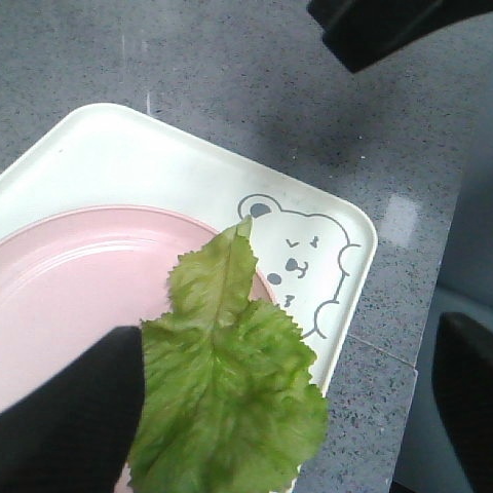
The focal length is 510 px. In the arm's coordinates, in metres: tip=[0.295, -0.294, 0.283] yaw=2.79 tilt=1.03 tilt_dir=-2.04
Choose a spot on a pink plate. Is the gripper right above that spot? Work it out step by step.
Pink plate: pixel (82, 272)
Going straight down, the gripper lands at: (213, 482)
Gap right in the picture ≈ -0.092 m
Gap up in the picture ≈ 0.126 m
Picture right, in the arm's axes = (cos(yaw), sin(yaw)) = (cos(2.79), sin(2.79)) = (-0.939, 0.344)
Picture up, in the arm's axes = (-sin(yaw), cos(yaw)) = (-0.344, -0.939)
Move = gap right · picture right + gap up · picture up = -0.092 · (-0.939, 0.344) + 0.126 · (-0.344, -0.939) = (0.043, -0.150) m
Target = tip + move = (0.295, -0.294) + (0.043, -0.150) = (0.338, -0.444) m
Length of the move = √(0.043² + (-0.150)²) = 0.156 m
Lined up (within 0.02 m)? 0.156 ≥ 0.02, so no
